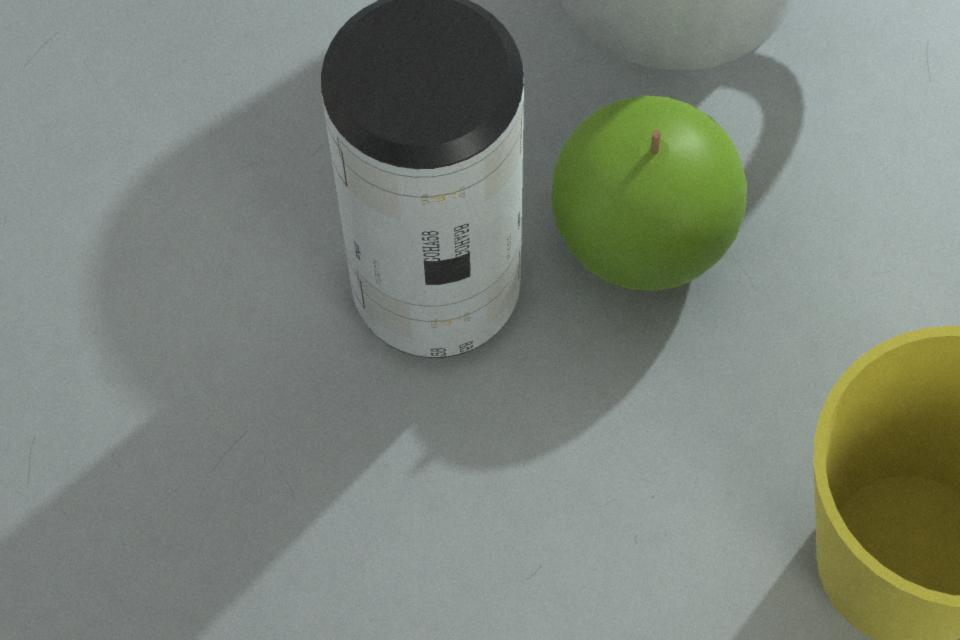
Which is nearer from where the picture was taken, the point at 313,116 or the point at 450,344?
the point at 450,344

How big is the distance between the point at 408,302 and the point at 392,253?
31mm

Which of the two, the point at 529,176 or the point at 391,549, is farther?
the point at 529,176

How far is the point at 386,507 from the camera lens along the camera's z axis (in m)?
0.65

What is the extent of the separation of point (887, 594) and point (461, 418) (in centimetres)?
15.4

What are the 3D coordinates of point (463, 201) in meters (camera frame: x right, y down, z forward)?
(-0.004, -0.032, 0.573)

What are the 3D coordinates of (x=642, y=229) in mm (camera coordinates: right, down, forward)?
(48, -27, 635)

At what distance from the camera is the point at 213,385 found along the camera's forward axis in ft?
2.19

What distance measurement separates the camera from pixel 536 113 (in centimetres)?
70.5

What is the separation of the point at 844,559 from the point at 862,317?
0.12 metres

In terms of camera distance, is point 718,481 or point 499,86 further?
point 718,481

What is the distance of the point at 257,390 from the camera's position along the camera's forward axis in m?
0.67

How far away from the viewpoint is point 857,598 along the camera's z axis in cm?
59.8

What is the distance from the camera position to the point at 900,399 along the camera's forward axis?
608mm

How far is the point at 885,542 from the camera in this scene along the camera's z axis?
0.64m

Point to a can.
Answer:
(428, 170)

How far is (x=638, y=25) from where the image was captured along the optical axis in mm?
691

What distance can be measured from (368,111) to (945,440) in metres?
0.20
